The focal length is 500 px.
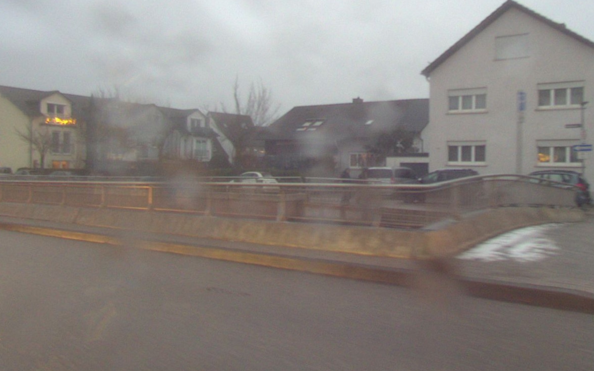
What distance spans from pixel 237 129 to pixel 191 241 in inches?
597

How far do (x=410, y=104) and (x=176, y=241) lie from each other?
37539 millimetres

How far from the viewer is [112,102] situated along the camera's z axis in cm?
4970

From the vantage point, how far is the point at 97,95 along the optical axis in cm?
4963

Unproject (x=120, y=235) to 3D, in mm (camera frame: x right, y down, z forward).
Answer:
(-3583, 984, 10897)

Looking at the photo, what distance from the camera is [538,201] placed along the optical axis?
11093 millimetres

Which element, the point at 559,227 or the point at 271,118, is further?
the point at 271,118

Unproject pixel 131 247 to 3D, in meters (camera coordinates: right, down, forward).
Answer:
(-3.08, 1.12, 10.00)

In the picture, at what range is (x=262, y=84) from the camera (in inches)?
1024

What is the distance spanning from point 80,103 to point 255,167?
22.8m

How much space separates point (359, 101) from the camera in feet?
166

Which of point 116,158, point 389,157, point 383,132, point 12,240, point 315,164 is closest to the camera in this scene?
point 12,240

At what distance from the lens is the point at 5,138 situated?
172ft

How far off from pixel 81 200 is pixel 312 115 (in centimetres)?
3792

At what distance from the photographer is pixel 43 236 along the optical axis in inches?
481

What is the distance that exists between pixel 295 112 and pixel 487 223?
45.1 meters

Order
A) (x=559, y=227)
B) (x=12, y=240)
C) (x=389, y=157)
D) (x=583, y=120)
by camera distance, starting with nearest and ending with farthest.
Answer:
(x=559, y=227), (x=12, y=240), (x=583, y=120), (x=389, y=157)

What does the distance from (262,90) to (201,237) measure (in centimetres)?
1697

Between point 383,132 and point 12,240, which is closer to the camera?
point 12,240

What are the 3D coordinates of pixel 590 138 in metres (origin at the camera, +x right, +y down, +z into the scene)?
(12.84, -1.97, 20.70)

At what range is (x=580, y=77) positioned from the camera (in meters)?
22.6

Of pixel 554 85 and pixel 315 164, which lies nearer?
pixel 554 85

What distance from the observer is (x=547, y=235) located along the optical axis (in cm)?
799
